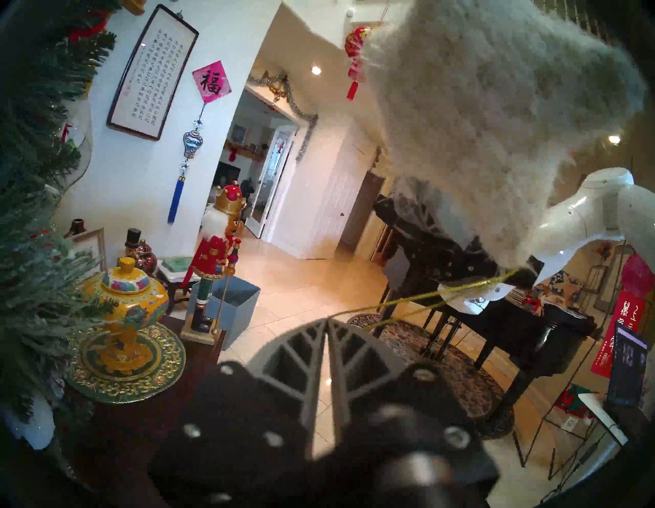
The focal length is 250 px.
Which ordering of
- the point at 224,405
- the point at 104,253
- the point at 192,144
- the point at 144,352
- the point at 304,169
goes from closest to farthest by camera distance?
the point at 224,405
the point at 144,352
the point at 104,253
the point at 192,144
the point at 304,169

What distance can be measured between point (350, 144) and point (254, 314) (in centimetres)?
301.6

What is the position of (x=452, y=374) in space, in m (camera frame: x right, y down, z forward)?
(1.223, 1.167, 2.278)

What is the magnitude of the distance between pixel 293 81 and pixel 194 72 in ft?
7.491

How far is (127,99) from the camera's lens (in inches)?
41.31

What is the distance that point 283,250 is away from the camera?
418.8 cm

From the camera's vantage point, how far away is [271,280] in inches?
112.99

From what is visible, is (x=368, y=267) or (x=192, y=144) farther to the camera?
(x=368, y=267)

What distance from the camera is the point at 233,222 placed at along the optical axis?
1.713 feet

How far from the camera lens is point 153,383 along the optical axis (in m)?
0.401

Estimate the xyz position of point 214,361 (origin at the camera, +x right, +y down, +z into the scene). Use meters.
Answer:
(-0.252, 0.240, 0.530)

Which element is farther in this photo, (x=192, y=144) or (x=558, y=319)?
(x=192, y=144)

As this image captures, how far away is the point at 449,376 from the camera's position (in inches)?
87.23

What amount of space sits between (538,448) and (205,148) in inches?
132.54

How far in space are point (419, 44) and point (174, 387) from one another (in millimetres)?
572

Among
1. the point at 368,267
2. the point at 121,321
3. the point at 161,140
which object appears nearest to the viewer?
the point at 121,321

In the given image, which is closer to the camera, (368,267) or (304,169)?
(304,169)

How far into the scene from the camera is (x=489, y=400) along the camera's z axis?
6.576 ft

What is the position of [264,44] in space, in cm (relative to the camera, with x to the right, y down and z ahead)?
(-65.5, -219.4, 227.6)

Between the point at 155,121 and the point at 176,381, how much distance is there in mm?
1469

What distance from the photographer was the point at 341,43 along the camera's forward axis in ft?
6.626

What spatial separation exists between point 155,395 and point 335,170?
3776 millimetres

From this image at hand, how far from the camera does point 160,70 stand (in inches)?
44.27
